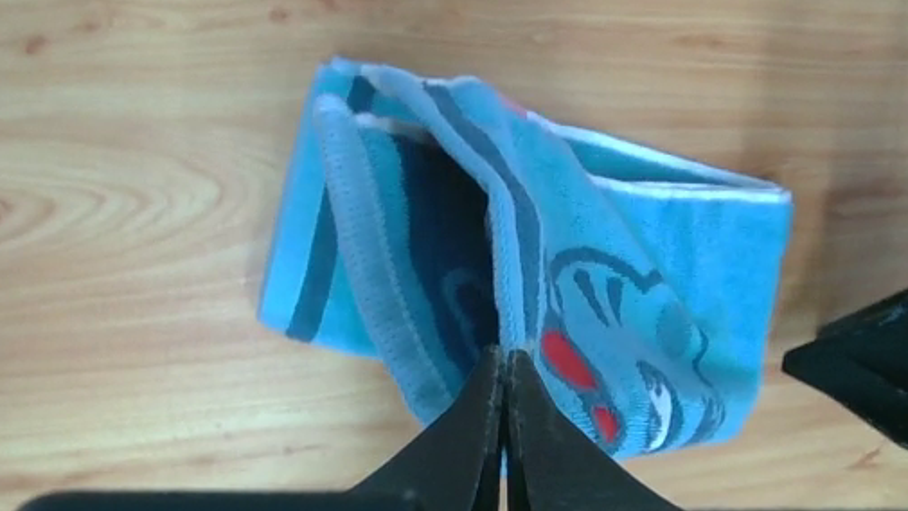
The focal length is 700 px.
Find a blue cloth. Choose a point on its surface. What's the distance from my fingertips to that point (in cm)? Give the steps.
Where the fingertips would meet: at (504, 371), depth ≈ 14.9 cm
Blue cloth: at (608, 238), depth ≈ 32.3 cm
Forward = object depth - fingertip depth = 32.3 - 14.9 = 17.4 cm
Right of the fingertips ≈ 4.6 cm
Down from the fingertips ≈ -3.7 cm
Total distance = √(forward² + right² + down²) = √(17.4² + 4.6² + (-3.7)²) = 18.4 cm
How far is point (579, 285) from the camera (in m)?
0.315
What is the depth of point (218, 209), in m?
0.307
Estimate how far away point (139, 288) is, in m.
0.306
